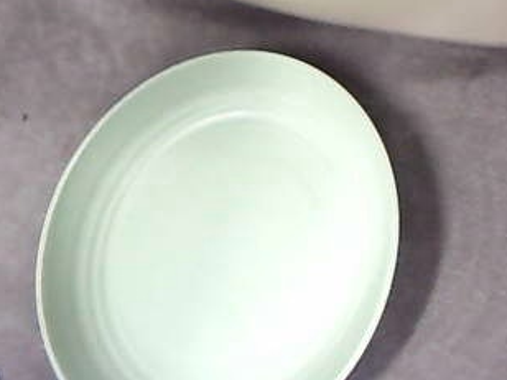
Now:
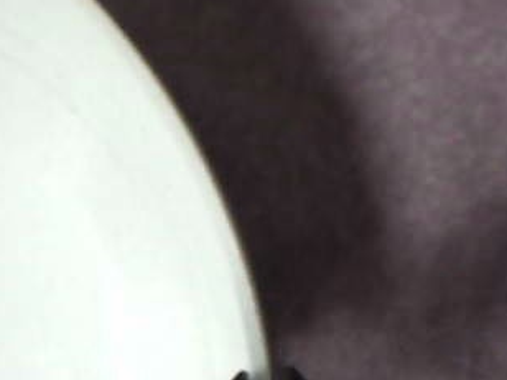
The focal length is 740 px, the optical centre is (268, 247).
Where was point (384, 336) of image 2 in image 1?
[423, 249]
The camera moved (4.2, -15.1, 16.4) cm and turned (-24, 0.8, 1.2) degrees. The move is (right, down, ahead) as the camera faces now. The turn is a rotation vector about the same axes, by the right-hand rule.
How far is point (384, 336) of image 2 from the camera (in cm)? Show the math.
Same point in image 1: (423, 249)
Lens distortion: small
With the camera's turn undone = (423, 249) rotated by (24, -0.8, -1.2) degrees = (423, -83)
Parallax in y = -83 - 336 = -419 px
Pixels from centre = -83 - 247 = -330 px
Depth = (focal length × move down - pixels from centre × move ahead) / parallax = (740 × (-15.1) - (-330) × 16.4) / (-419) = (-11174 - (-5412)) / (-419) = -5762 / (-419) = 13.8 cm
